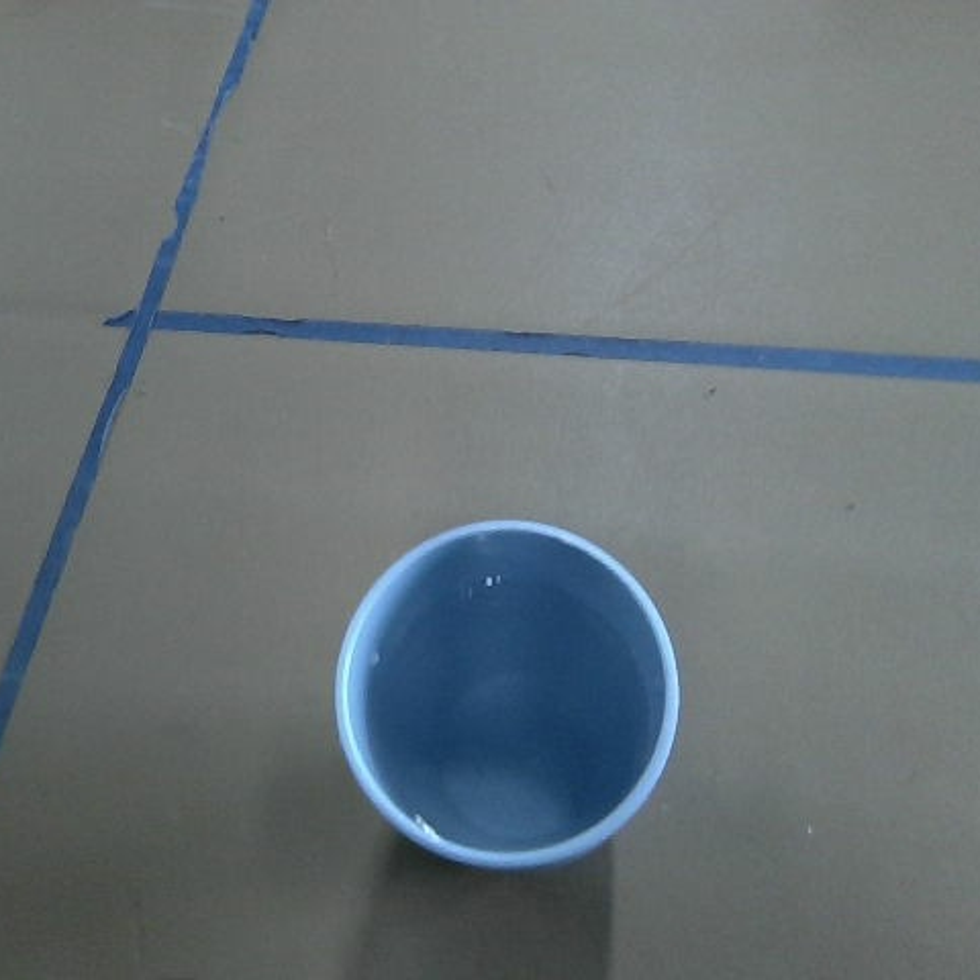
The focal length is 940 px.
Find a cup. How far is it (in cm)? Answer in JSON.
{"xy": [509, 678], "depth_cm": 29.9}
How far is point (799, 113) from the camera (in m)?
0.41
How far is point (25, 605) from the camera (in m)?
0.36
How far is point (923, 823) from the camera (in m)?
0.28
